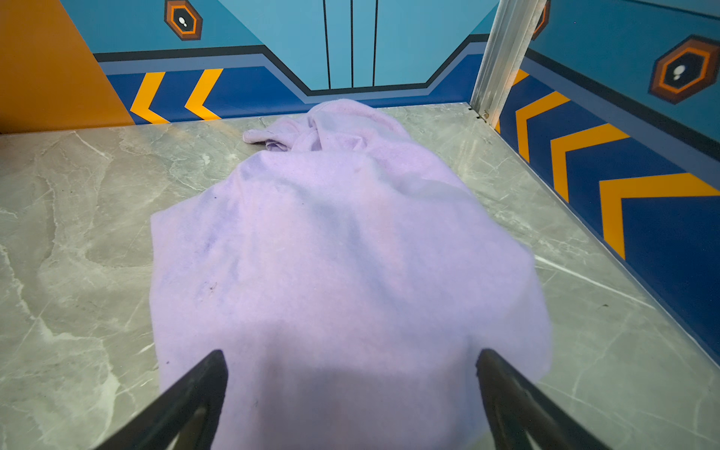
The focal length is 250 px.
What move in the gripper's own frame would carry the fingertips to the lavender cloth at [338, 266] (meters)?
Left: 0.005 metres, up: 0.010 metres, forward: 0.041 metres
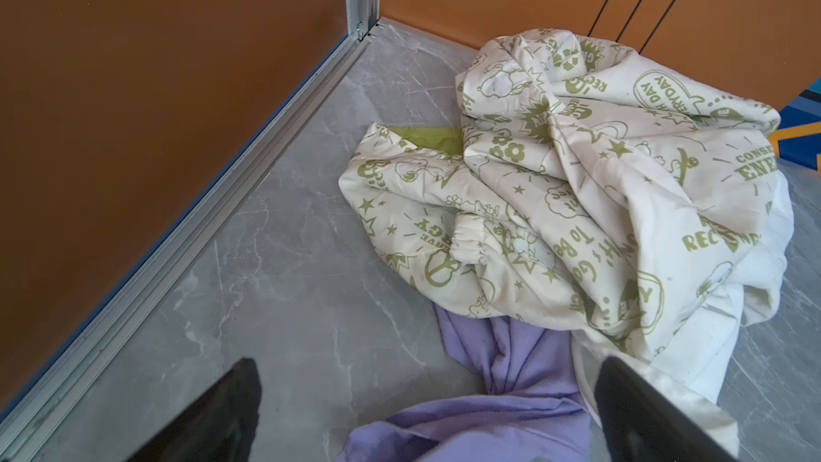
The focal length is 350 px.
What move in the gripper's own frame would carry the fingertips to the lavender cloth at [459, 442]?
(1) right: 0.018 metres, down: 0.142 metres, forward: 0.061 metres
(2) right: 0.018 metres, up: 0.142 metres, forward: 0.061 metres
1
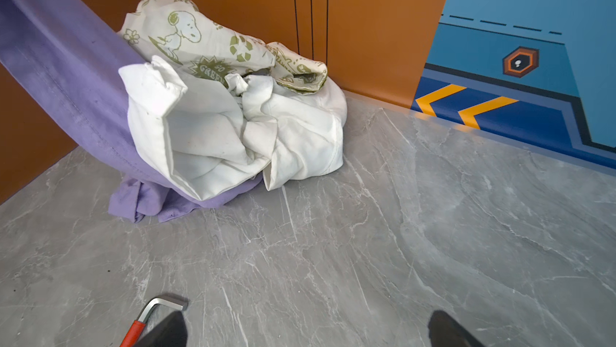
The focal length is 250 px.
What move in the gripper's own frame would carry the fingertips to the lavender cloth at [58, 49]?
(1) left: 0.229 metres, up: 0.089 metres, forward: 0.198 metres
(2) left: 0.229 metres, down: 0.089 metres, forward: 0.198 metres
(3) right: 0.229 metres, up: 0.089 metres, forward: 0.198 metres
(4) right: 0.229 metres, down: 0.089 metres, forward: 0.198 metres
1
